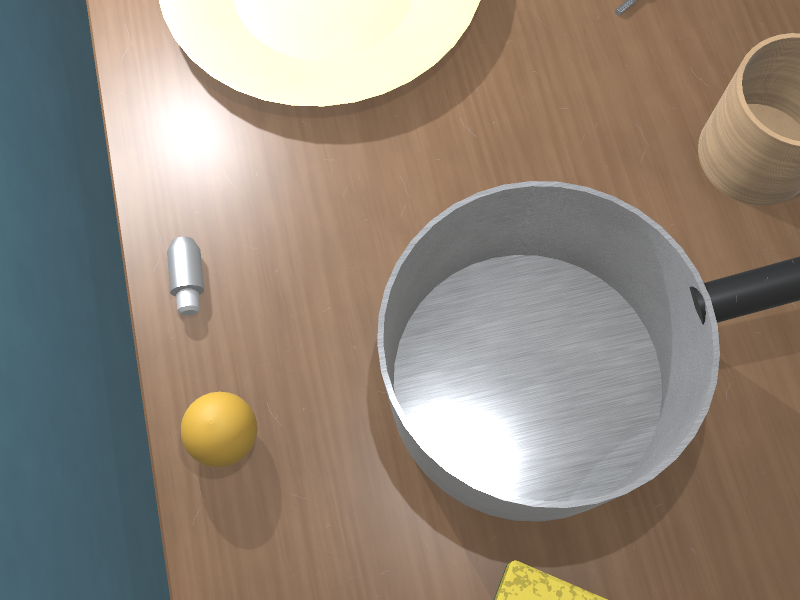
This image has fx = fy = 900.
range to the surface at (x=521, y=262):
56.0 centimeters
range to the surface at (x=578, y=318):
54.8 centimeters
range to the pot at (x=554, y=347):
54.2 centimeters
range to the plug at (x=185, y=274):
54.6 centimeters
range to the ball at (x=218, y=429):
49.2 centimeters
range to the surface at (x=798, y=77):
55.7 centimeters
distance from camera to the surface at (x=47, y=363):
81.1 centimeters
